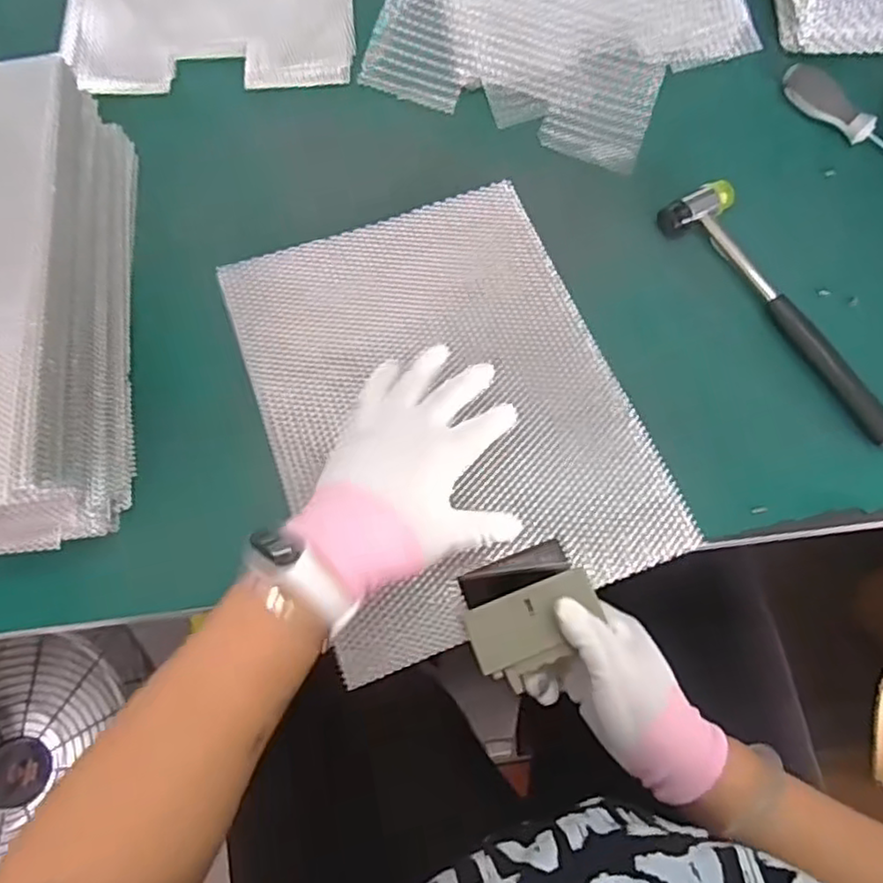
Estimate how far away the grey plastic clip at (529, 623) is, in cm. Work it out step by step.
Opposite edges: (477, 661), (603, 610)
Physical span: about 8.8 cm
Apparent span = sqrt((603 - 477)^2 + (661 - 610)^2) = 136 px
Focal length: about 670 px
Depth = focal length * physical span / apparent span = 670 * 8.8 / 136 = 43.4 cm
